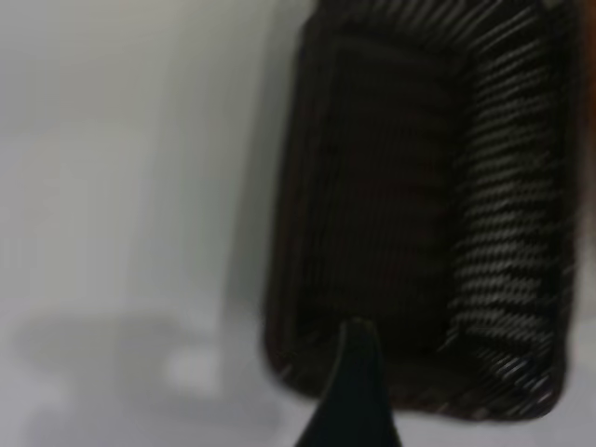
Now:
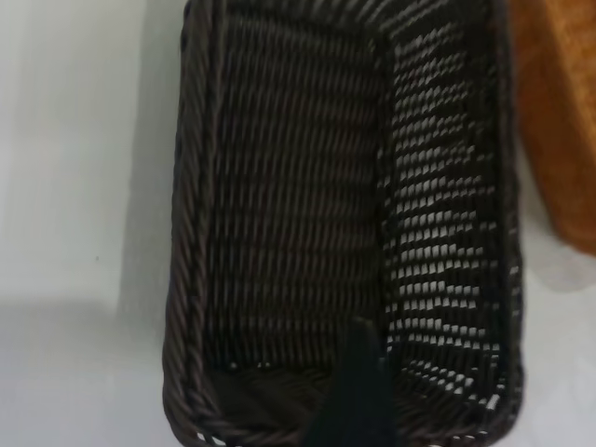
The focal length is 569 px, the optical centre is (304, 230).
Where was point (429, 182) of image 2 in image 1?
[499, 186]
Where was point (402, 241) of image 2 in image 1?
[475, 238]
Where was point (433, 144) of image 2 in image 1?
[506, 153]
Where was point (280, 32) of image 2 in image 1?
[374, 50]
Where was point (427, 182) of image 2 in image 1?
[497, 187]
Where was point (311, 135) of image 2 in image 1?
[396, 140]
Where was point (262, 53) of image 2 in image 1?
[357, 68]
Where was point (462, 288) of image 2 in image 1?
[526, 281]
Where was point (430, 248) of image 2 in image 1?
[500, 245]
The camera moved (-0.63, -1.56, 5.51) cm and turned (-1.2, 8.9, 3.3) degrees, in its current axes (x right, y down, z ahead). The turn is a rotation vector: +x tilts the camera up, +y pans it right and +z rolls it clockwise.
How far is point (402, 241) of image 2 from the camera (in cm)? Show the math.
In image 1: (475, 238)
Lens distortion: small
Corrected for the turn = (475, 238) rotated by (1.2, -8.9, -3.3) degrees = (382, 219)
Shift in y = 219 - 241 = -22 px
Pixels from centre = 219 - 230 = -11 px
Depth = (focal length * move down - pixels from centre * move ahead) / shift = (569 * (-1.56) - (-11) * 5.51) / (-22) = (-887.64 - (-60.61)) / (-22) = -827.03 / (-22) = 37.6 cm
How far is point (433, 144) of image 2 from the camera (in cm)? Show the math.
In image 1: (506, 153)
Lens distortion: small
Corrected for the turn = (506, 153) rotated by (1.2, -8.9, -3.3) degrees = (407, 136)
Shift in x = 407 - 433 = -26 px
Pixels from centre = 407 - 304 = 103 px
Depth = (focal length * move right - pixels from centre * move ahead) / shift = (569 * (-0.63) - 103 * 5.51) / (-26) = (-358.47 - 567.53) / (-26) = -926 / (-26) = 35.6 cm
